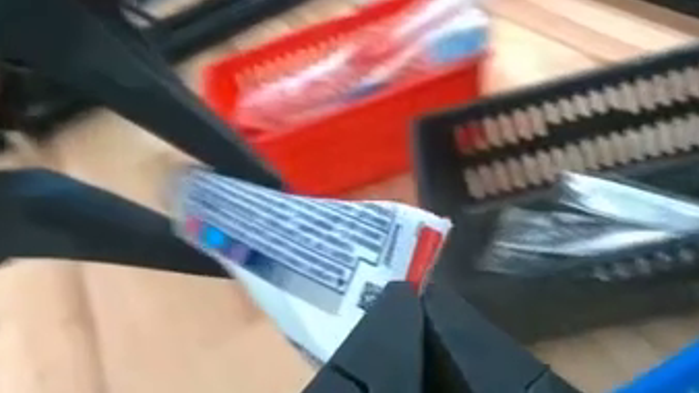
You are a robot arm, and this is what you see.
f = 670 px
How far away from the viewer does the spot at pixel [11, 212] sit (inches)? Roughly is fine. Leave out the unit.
6
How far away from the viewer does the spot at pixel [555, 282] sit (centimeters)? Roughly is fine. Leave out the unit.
23
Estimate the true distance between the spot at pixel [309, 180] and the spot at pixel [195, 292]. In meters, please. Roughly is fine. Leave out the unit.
0.08
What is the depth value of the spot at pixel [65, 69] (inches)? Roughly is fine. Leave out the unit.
6
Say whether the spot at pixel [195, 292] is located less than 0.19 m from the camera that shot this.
no
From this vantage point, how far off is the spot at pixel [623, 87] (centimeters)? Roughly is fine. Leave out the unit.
29
